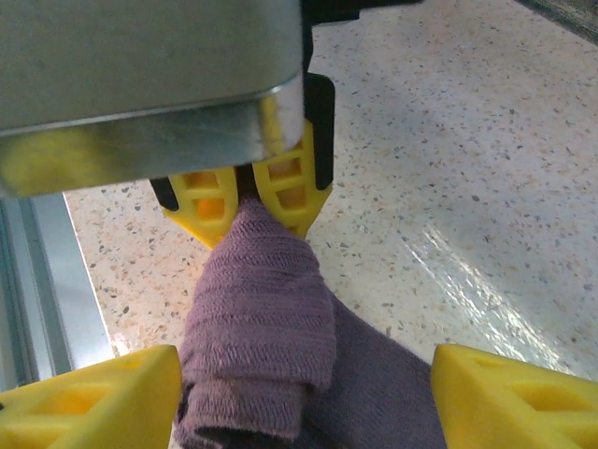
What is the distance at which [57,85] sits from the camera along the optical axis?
34mm

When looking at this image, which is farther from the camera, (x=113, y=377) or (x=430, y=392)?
(x=430, y=392)

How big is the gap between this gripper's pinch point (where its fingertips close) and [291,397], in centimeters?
1.1

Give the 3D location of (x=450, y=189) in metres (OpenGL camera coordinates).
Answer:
(0.080, 0.021, -0.195)

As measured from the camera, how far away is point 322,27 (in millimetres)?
284

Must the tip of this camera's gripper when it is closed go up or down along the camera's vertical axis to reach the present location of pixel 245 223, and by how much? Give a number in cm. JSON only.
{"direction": "up", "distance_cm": 3.6}

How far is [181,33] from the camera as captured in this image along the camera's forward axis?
0.110 feet

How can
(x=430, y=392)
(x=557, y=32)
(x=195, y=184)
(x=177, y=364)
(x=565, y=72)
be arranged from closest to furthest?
(x=177, y=364)
(x=195, y=184)
(x=430, y=392)
(x=565, y=72)
(x=557, y=32)

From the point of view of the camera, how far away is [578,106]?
222 millimetres

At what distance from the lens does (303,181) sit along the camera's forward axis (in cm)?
11.9

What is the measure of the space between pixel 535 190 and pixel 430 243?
0.224ft

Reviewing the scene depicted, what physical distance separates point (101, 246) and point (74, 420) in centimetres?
14.6

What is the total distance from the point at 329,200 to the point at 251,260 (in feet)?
0.296

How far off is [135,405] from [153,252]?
0.123 metres

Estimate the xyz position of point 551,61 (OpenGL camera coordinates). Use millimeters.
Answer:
(171, 113, -246)

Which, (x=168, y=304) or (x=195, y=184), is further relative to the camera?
(x=168, y=304)

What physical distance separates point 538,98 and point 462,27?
0.288 ft

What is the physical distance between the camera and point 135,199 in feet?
0.668

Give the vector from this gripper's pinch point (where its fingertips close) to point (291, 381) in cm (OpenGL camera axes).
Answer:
(-0.4, -0.5, -0.3)

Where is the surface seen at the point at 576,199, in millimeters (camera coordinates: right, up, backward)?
(143, 15, -187)

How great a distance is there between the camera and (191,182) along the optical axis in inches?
4.51

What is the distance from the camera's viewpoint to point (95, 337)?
179 millimetres

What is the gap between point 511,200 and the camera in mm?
189

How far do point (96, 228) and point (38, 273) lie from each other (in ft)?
0.150

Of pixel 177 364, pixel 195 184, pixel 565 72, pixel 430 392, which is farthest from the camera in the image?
pixel 565 72

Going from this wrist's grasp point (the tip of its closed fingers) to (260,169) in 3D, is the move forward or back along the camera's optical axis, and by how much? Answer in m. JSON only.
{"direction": "forward", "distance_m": 0.022}
